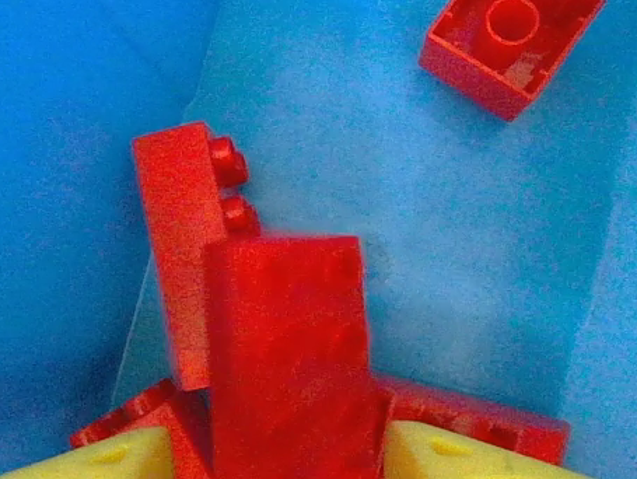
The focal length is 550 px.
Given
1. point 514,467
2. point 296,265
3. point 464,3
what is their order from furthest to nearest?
point 464,3
point 296,265
point 514,467

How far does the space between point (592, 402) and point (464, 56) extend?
93 millimetres

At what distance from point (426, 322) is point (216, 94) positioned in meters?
0.092

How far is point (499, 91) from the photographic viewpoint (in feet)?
0.487

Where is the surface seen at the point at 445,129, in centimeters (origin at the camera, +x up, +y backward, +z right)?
(3.2, -16.2, 3.7)

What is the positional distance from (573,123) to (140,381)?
145mm

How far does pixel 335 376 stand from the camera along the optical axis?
10.4 cm

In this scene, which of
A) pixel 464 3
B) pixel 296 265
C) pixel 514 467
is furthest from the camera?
pixel 464 3

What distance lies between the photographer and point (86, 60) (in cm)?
10.8

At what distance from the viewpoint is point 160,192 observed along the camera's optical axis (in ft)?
0.434

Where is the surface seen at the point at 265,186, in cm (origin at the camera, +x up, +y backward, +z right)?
(1.6, -16.2, -1.6)

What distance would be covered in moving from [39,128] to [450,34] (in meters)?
0.108

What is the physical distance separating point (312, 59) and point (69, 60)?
8.0 cm

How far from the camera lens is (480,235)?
159mm

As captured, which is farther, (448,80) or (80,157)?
(448,80)

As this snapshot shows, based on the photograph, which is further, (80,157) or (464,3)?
(464,3)

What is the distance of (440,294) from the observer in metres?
0.158

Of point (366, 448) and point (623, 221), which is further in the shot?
point (623, 221)

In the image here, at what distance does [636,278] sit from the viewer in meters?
0.141

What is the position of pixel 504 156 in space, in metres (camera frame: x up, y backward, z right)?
(0.024, -0.161, 0.053)

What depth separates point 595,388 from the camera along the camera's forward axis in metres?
0.142

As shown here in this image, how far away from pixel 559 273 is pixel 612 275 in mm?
13

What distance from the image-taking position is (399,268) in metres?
0.159
